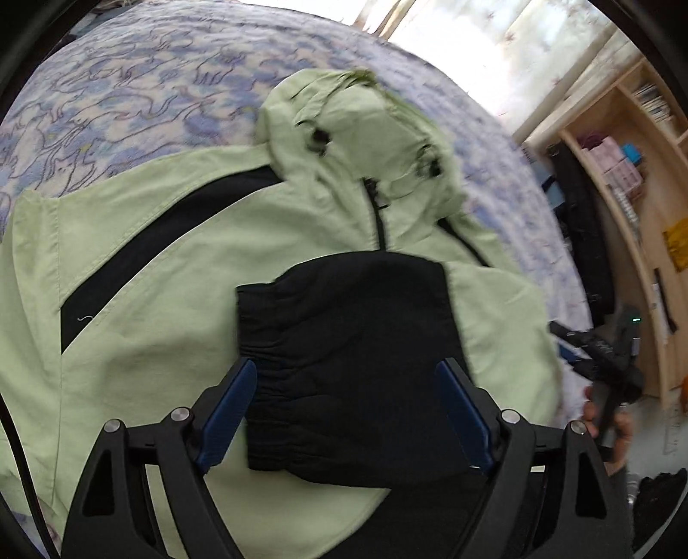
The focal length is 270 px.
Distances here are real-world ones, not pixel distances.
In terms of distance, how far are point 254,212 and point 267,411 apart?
0.414 ft

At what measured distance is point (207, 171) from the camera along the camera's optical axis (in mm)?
161

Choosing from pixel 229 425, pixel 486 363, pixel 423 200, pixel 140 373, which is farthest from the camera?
pixel 423 200

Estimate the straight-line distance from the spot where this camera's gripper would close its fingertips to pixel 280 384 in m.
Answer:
0.038

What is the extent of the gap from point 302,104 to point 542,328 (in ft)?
1.345

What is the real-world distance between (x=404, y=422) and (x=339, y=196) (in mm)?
176

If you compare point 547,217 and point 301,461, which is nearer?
point 301,461

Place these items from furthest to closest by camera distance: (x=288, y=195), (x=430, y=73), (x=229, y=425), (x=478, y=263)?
(x=430, y=73) → (x=478, y=263) → (x=288, y=195) → (x=229, y=425)

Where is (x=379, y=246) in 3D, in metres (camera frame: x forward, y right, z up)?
(0.213, 0.030, 0.037)

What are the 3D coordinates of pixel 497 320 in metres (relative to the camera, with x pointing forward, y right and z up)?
(0.257, 0.172, -0.031)

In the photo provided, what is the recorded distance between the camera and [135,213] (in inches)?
5.17

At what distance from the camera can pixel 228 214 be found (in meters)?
0.159

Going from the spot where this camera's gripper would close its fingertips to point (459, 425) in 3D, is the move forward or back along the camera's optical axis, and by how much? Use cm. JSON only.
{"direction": "back", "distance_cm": 5.3}

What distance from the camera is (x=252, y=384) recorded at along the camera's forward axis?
0.335ft

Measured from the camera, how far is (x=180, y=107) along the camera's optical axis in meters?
0.185

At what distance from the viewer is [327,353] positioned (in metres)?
0.152

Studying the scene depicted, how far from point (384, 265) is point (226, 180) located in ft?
0.425

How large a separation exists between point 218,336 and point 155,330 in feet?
0.121

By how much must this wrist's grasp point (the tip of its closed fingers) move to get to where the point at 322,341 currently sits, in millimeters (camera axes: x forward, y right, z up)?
(23, -12, 6)

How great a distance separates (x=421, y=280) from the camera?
0.648ft

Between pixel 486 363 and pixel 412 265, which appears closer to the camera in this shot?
pixel 412 265

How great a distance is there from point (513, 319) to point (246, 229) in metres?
0.302

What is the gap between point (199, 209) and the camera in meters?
0.152

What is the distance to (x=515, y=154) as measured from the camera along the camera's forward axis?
602 millimetres

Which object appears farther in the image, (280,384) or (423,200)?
(423,200)

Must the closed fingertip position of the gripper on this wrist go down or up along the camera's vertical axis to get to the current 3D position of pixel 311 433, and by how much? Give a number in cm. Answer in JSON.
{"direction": "down", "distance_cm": 4.3}

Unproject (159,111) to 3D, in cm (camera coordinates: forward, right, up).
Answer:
(17.4, -18.8, 18.6)
